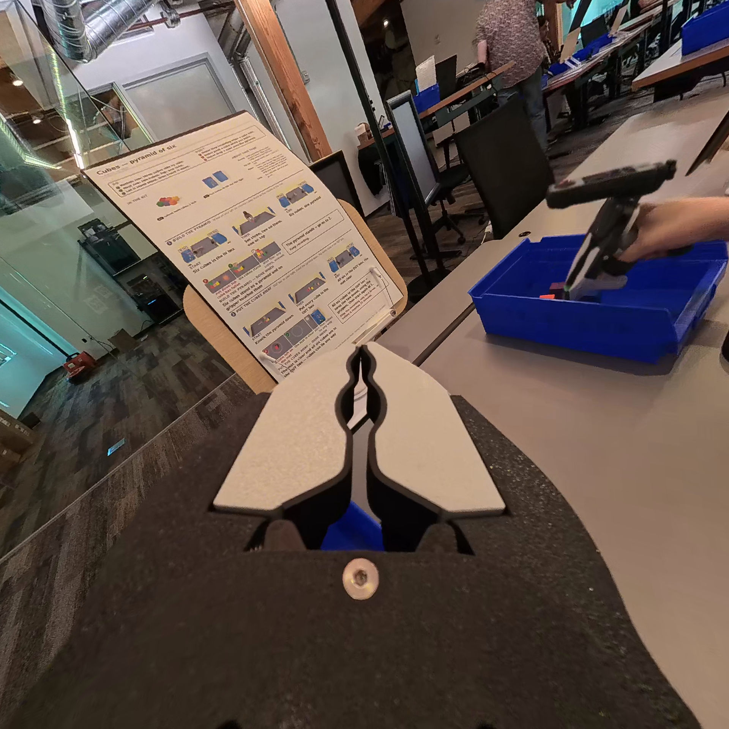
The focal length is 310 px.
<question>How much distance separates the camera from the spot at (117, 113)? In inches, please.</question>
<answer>about 116.4 in</answer>
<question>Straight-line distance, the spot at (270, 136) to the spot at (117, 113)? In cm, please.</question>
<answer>about 386.6 cm</answer>
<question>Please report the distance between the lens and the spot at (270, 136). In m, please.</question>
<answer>about 0.533 m</answer>
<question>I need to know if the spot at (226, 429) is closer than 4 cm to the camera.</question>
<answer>nope</answer>
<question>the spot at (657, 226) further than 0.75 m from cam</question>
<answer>nope</answer>
